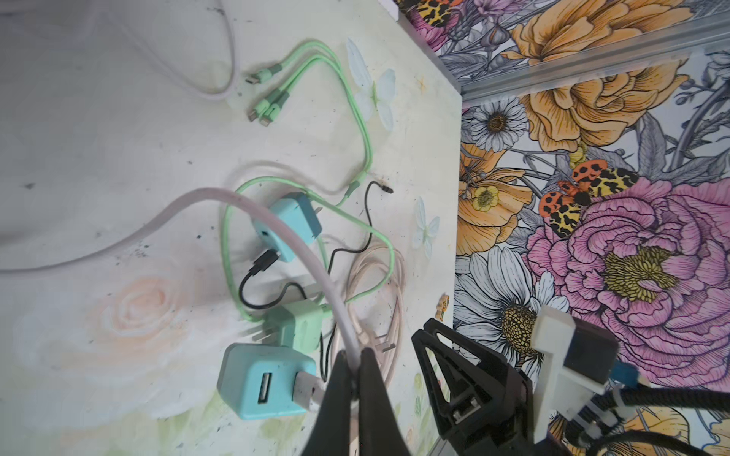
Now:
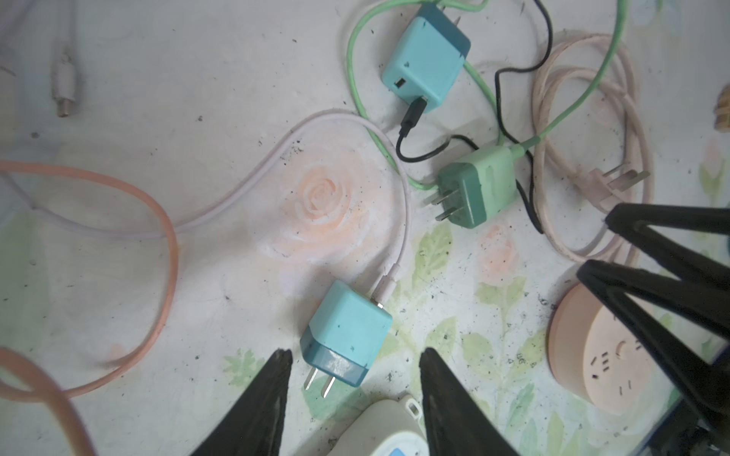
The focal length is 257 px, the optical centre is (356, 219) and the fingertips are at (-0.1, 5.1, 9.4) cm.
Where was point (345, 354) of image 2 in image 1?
out of view
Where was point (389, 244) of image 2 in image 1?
[199, 366]
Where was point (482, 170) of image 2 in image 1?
[299, 323]
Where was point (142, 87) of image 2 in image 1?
out of view
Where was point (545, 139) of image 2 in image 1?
[350, 304]
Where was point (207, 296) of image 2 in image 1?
out of view
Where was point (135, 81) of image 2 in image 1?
out of view
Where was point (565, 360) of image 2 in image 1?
out of view
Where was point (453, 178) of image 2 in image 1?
[277, 323]
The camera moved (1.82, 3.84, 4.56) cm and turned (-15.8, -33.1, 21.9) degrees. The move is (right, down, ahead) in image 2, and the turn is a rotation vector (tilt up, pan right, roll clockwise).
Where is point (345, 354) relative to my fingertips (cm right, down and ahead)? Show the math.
Match in image 1: out of view, so can't triangulate
Depth ≈ 15.0 cm
Right of the camera ≈ -0.6 cm
Down from the camera ≈ 7.4 cm
From the fingertips = (right, down, depth) - fingertips = (-0.6, 7.4, 15.0) - (-0.1, 5.1, 9.4) = (-0.5, 2.3, 5.6) cm
Between the fingers? no
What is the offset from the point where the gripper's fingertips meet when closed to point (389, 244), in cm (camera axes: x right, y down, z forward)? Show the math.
Match in image 1: (199, 366)
Lens distortion: small, but non-square pixels can throw off triangulation
Depth ≈ 18.3 cm
Right of the camera ≈ 2.4 cm
Down from the camera ≈ 1.6 cm
From the fingertips = (right, down, depth) - fingertips = (2.4, 1.6, 18.3) - (-0.1, 5.1, 9.4) = (2.5, -3.5, 8.9) cm
Between the fingers? no
